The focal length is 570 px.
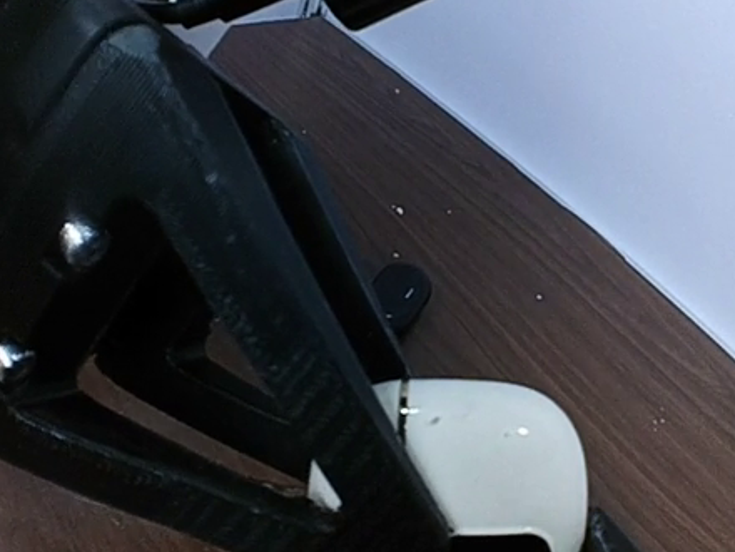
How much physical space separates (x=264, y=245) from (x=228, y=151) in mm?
13

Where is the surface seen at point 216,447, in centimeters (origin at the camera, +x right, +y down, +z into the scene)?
(-8.6, 9.6, 30.1)

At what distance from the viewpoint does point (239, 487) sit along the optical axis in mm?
72

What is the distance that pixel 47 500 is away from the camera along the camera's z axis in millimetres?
251

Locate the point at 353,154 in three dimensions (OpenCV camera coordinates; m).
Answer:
(-0.014, -0.113, 0.521)

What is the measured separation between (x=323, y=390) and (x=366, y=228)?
394 millimetres

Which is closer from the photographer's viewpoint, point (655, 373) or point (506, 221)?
point (655, 373)

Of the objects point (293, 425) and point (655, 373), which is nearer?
point (293, 425)

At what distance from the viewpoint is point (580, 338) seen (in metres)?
0.430

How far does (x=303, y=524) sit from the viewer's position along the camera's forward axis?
0.070 metres

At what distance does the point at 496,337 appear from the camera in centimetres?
41.1

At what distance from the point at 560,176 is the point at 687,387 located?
0.865 feet

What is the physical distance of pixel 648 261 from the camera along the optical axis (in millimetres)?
529

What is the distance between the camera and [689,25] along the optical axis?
0.418m

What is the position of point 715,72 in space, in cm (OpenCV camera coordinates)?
(30.9, -18.0, 41.6)

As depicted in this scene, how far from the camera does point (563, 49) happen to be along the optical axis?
1.708 feet

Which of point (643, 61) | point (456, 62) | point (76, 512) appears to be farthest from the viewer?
point (456, 62)

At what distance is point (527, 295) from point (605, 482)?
0.168 m

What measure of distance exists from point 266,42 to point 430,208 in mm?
317

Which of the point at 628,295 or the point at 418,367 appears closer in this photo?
the point at 418,367

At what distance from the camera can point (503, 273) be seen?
0.461 metres

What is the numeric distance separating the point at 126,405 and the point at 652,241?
0.489 metres

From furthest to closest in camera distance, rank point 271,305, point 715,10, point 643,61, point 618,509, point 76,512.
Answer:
point 643,61 > point 715,10 > point 618,509 > point 76,512 > point 271,305
